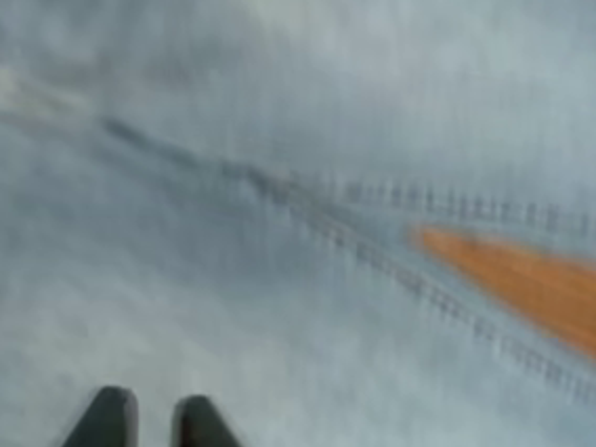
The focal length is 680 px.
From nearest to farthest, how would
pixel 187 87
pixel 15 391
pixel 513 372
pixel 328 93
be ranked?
pixel 15 391
pixel 187 87
pixel 328 93
pixel 513 372

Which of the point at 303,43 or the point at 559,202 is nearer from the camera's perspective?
the point at 303,43

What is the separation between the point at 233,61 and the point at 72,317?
152mm

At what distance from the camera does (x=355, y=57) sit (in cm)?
38.2

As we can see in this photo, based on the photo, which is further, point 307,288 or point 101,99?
point 307,288

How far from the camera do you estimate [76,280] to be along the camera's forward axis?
31.5cm

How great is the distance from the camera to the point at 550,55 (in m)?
0.45

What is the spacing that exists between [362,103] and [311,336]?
0.13m

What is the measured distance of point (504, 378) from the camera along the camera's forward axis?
0.45m

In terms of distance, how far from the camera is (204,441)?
0.268ft

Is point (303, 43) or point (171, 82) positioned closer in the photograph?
point (171, 82)

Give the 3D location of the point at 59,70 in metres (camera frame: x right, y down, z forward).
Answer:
(-0.111, -0.072, 0.303)

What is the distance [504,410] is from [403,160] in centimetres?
16.9

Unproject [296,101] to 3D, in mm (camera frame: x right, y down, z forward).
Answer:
(-1, -65, 367)

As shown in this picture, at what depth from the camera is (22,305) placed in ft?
0.99

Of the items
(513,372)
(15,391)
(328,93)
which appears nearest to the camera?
(15,391)

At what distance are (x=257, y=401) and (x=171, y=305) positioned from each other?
7.2cm

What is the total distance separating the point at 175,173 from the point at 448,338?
0.20 meters

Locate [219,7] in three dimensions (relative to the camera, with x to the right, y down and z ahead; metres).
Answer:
(-0.040, -0.110, 0.341)

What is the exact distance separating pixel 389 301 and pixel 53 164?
0.20 meters

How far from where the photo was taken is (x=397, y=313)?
0.41 meters

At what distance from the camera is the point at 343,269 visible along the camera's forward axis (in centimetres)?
38.8

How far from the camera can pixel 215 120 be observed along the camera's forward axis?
34.4cm
